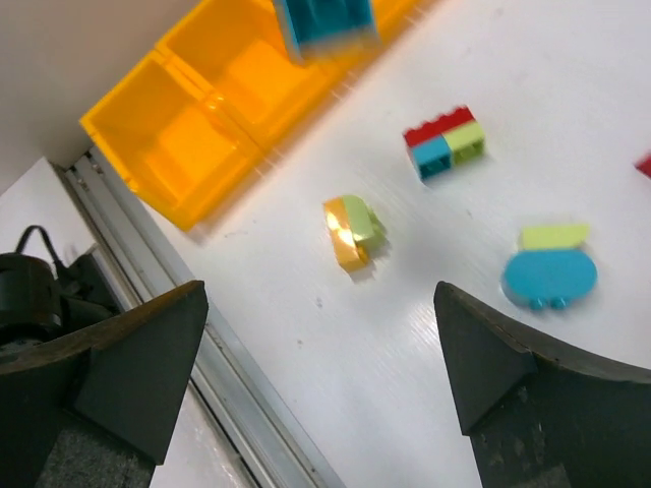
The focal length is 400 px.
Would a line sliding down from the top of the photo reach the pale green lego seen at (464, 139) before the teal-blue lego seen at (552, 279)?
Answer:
yes
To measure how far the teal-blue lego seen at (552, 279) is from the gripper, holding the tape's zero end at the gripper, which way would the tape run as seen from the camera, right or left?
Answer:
right
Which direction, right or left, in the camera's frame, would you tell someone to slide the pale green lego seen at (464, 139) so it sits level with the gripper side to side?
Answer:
left
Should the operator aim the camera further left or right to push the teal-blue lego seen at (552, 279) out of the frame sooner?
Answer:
left
